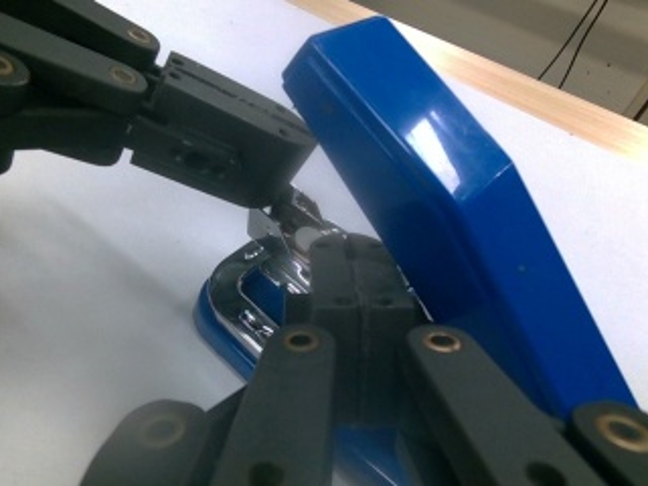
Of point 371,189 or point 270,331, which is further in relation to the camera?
point 270,331

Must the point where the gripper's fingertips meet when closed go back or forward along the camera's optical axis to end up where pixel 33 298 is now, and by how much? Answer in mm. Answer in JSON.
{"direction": "forward", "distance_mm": 23}

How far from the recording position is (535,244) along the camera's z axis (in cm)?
7.6

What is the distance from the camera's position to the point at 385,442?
0.099 meters

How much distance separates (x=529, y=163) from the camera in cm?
22.0

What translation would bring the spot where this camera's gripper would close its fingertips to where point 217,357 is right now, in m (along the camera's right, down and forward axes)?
(-0.036, 0.028, 0.018)

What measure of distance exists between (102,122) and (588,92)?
137.6 cm

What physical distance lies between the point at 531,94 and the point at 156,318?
299 mm

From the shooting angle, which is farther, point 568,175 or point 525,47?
point 525,47

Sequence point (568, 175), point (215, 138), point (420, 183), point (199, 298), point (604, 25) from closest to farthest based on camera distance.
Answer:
point (420, 183), point (215, 138), point (199, 298), point (568, 175), point (604, 25)

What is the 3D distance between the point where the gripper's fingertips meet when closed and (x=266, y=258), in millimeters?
29

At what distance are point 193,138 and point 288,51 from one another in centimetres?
19.3

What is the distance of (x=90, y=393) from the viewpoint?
0.387 feet

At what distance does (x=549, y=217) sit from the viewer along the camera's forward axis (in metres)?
0.194

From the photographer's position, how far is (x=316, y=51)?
0.074m

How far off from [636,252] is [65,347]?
0.216m

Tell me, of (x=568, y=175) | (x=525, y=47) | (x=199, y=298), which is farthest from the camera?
(x=525, y=47)

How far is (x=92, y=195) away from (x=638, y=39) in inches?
51.65

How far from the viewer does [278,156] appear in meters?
0.104

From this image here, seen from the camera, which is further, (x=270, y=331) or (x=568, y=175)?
(x=568, y=175)

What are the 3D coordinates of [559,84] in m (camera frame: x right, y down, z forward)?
(0.630, -0.426, 1.196)

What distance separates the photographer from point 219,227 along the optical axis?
16.5 cm

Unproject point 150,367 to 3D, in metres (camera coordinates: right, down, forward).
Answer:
(-0.050, 0.036, 0.126)

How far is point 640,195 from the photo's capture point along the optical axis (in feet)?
0.700

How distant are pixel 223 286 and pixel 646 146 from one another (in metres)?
0.295

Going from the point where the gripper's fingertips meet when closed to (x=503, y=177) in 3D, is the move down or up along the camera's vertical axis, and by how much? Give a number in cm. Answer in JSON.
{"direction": "up", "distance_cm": 1.7}

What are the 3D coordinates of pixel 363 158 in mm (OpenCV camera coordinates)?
(7, -15, 77)
